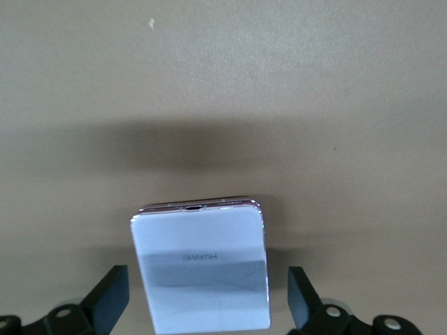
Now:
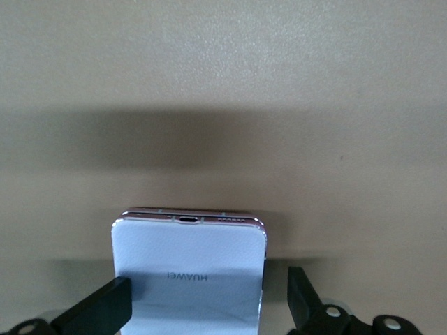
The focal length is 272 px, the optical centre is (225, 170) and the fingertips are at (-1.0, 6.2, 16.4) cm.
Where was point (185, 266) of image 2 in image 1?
[197, 248]
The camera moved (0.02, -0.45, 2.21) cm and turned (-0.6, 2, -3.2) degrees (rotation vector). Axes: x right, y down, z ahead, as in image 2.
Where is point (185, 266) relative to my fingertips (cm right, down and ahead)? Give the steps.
Same point in image 1: (197, 248)
Lens distortion: small
Without the rotation = (197, 248) rotated by (0.6, -2, 3.2) degrees = (183, 243)
Parallax in y = 243 - 266 = -23 px
Pixels from centre = 243 - 170 = 73 px
Depth = (focal length * move down - pixels from centre * move ahead) / parallax = (272 * (-0.45) - 73 * 2.21) / (-23) = (-122.4 - 161.33) / (-23) = -283.73 / (-23) = 12.3 cm
Right of the camera = (x - centre x) * depth / focal length = (185 - 225) * 12.3 / 272 = -1.8 cm
Down from the camera = (y - centre y) * depth / focal length = (266 - 170) * 12.3 / 272 = 4.3 cm
Offset = (right, down, depth) - fingertips = (-1.8, 4.3, 12.3) - (-1.0, 6.2, 16.4) = (-0.8, -1.9, -4.1) cm
Between the fingers? no
